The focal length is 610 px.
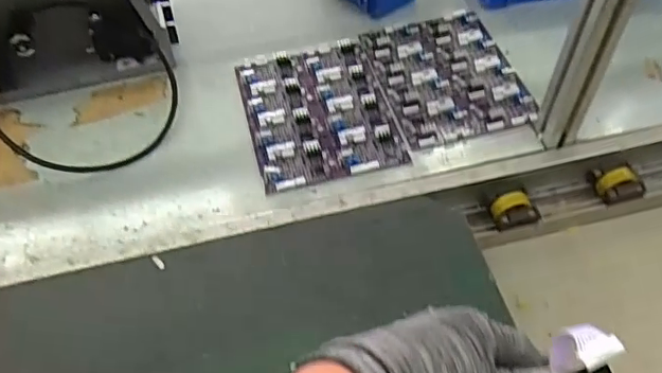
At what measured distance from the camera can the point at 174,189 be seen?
0.753m

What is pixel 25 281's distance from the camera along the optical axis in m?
0.665

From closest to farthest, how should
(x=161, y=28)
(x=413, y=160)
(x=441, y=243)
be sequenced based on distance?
(x=441, y=243) < (x=413, y=160) < (x=161, y=28)

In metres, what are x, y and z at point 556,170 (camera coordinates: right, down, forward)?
(0.295, -0.022, 0.794)

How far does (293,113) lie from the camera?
0.817m

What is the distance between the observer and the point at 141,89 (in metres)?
0.868

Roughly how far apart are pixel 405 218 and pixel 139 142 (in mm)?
368

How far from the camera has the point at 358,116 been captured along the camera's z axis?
810 mm

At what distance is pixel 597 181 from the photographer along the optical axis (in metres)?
0.784

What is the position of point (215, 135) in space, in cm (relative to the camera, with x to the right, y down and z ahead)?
(-15.3, -6.8, 80.2)

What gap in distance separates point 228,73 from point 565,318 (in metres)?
0.551

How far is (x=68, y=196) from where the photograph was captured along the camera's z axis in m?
0.758

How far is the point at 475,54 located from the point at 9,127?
0.647m

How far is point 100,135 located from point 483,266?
0.521 m

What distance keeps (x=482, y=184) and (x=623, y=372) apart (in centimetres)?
26.7

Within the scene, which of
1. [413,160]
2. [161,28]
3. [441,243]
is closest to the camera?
[441,243]

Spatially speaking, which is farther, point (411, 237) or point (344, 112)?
point (344, 112)

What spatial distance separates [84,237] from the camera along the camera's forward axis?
711 millimetres

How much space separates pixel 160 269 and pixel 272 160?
0.639 ft

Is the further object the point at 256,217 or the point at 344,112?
the point at 344,112

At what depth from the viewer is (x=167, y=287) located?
0.663 m

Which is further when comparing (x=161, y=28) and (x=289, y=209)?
(x=161, y=28)

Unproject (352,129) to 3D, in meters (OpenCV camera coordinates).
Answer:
(0.028, -0.074, 0.792)
